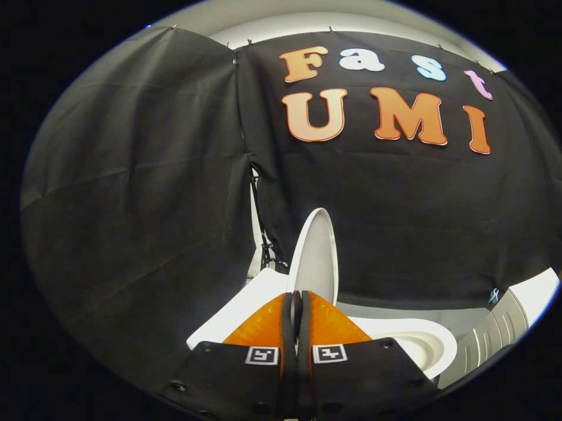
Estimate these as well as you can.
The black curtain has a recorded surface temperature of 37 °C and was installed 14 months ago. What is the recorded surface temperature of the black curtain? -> 37 °C
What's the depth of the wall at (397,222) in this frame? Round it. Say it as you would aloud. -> Thirty-three inches.
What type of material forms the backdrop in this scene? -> Dark fabric curtains
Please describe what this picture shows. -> A wide-angle view shows a gripper with orange fingers in front of a white, upright oval object, with black curtains behind it bearing colourful letters that read "Fast UMI".
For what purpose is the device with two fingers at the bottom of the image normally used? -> Gripping and holding objects
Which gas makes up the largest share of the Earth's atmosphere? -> Nitrogen
